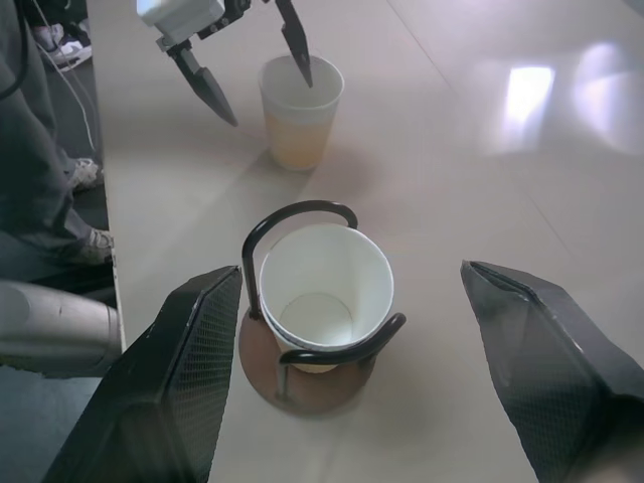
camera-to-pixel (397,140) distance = 0.42 m.
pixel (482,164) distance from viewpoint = 0.42 m.
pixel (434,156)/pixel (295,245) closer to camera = Pixel (295,245).
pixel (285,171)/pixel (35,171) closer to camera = Pixel (285,171).
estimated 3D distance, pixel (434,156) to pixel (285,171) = 0.16 m.
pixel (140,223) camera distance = 0.35 m.
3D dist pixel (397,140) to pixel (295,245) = 0.23 m.
